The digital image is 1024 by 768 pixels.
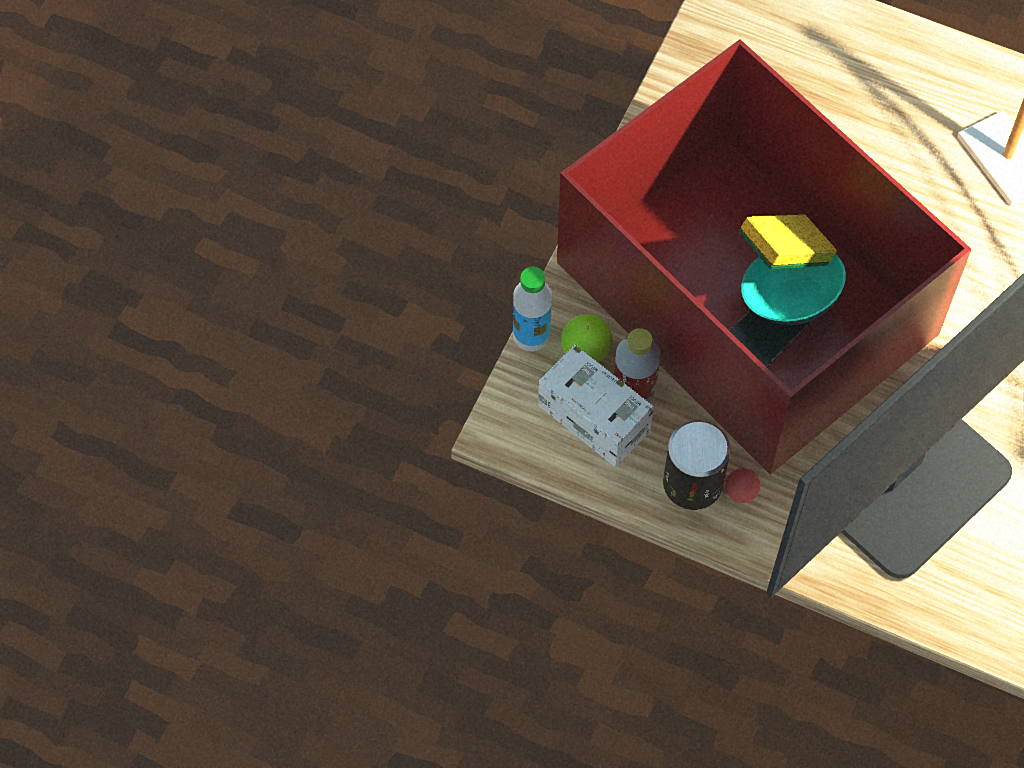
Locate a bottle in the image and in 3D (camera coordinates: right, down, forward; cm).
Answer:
(638, 363), at (15.4, -2.5, 267.9)

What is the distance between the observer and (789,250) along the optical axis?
272.6cm

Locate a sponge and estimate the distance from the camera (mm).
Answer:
(787, 241), 2741 mm

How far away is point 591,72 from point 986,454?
5.041 feet

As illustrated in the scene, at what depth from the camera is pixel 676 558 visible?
3.621 m

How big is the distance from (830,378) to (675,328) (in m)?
0.205

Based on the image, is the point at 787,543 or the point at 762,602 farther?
the point at 762,602

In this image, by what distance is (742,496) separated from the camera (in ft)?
8.798

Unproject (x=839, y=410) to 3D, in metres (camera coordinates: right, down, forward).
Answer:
(0.407, 0.033, 2.737)

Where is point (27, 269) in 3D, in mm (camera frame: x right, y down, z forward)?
(-850, -201, 3860)

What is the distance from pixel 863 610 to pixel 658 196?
62.3cm

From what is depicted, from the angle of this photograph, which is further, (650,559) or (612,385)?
(650,559)

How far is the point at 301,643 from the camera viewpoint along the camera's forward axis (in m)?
3.554

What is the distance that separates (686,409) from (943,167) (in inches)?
19.81

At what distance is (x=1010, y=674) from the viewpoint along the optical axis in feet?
8.577

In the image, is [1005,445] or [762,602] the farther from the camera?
[762,602]

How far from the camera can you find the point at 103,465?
3693mm

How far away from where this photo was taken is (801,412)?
2615 mm

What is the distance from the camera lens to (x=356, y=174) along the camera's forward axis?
155.41 inches
